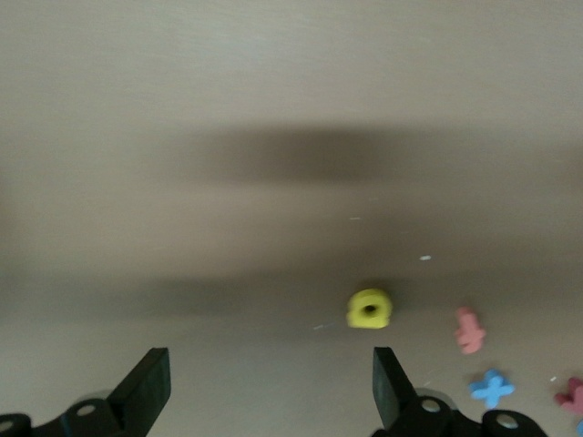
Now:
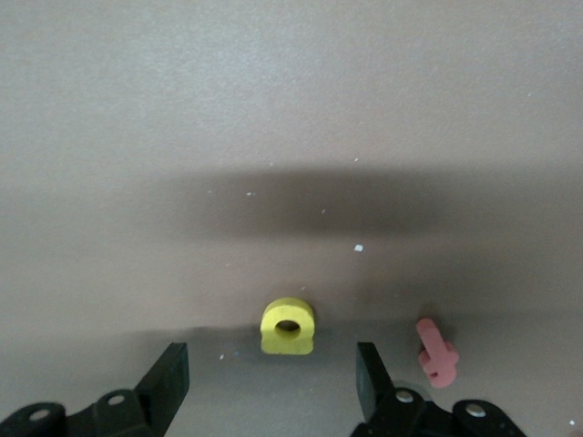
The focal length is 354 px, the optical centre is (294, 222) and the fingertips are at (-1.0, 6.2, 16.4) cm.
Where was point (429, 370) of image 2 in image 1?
[461, 342]
